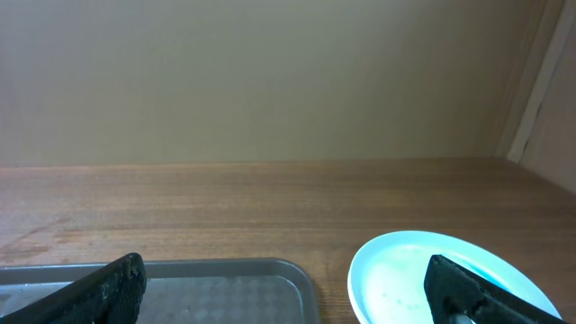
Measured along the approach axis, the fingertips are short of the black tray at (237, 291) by 15.8 cm.
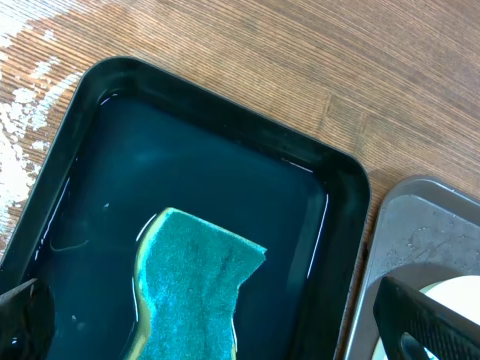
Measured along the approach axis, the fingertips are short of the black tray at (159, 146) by 13.1 cm.
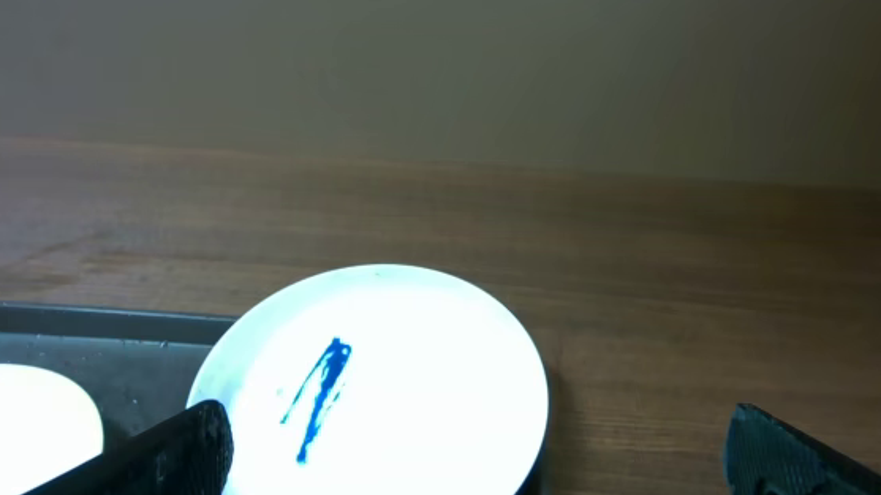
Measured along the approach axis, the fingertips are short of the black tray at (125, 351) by 18.7 cm.
